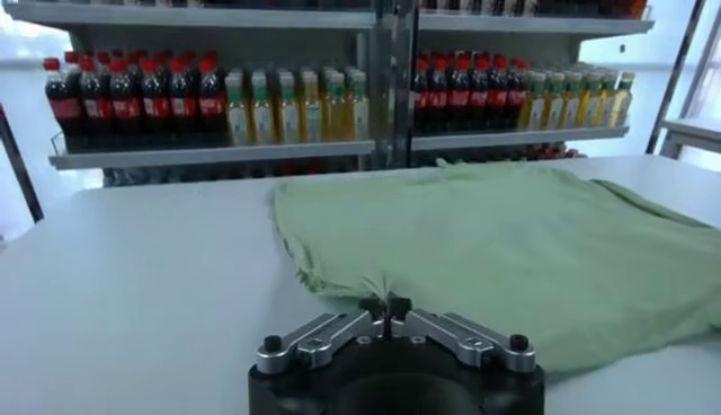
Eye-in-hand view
I'm trying to figure out if the spot at (437,24) or the spot at (518,105) is closer to the camera. Which?
the spot at (437,24)
Looking at this photo, what's the depth of the spot at (255,99)?
about 1044 mm
The spot at (439,142) is how far from the camera?
about 1167 mm
what depth is the spot at (158,93) at
about 977 mm
Determine whether the spot at (683,96) is positioned at a distance of less than 4000 mm from the camera.
yes
What distance separates the spot at (524,118) from the camera?
about 1249 mm
